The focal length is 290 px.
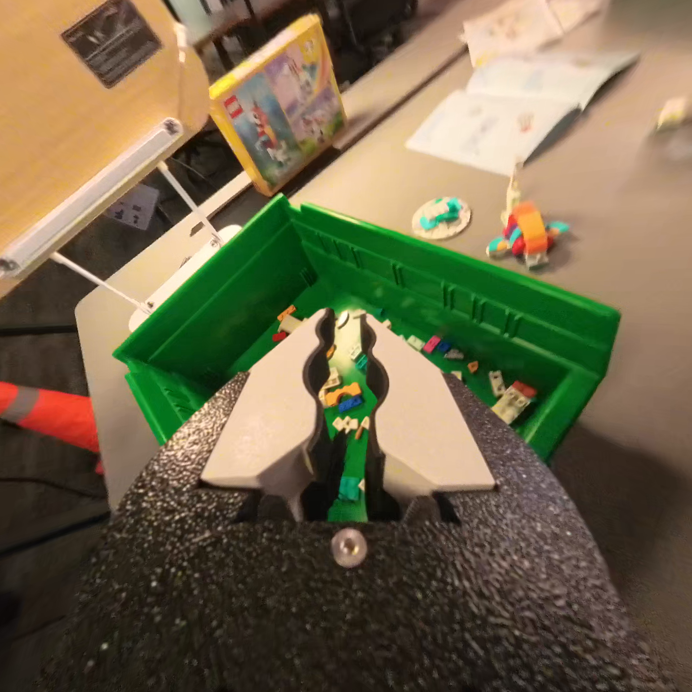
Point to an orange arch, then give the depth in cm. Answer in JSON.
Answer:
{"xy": [338, 395], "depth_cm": 26.5}

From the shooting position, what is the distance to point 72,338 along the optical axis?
186.0 centimetres

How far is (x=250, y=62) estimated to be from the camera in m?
0.40

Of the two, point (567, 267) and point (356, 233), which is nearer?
point (356, 233)

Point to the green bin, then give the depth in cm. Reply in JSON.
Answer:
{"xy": [411, 269], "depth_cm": 22.0}

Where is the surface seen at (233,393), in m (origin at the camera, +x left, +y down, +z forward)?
(0.034, 0.014, 0.087)

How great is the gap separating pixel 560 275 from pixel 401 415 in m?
0.27

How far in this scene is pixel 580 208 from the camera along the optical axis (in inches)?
11.44

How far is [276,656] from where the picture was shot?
0.128 ft

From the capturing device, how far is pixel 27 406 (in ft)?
3.19

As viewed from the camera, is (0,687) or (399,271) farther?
(0,687)

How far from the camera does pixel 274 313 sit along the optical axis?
340 mm

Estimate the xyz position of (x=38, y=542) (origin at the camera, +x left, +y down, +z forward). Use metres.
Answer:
(0.952, 0.610, 0.899)

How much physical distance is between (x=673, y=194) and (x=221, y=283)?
0.43 meters

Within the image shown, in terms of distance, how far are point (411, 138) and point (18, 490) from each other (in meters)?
2.14

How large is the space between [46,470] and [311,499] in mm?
1917

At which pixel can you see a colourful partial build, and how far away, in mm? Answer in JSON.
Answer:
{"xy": [524, 236], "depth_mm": 268}

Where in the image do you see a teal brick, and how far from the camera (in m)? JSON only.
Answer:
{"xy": [348, 488], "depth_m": 0.228}

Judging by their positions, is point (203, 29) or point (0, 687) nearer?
point (0, 687)

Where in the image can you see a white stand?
(186, 271)

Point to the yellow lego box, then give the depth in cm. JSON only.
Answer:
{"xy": [280, 101], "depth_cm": 41.9}

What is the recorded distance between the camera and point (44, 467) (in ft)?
4.67

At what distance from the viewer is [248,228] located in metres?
0.28
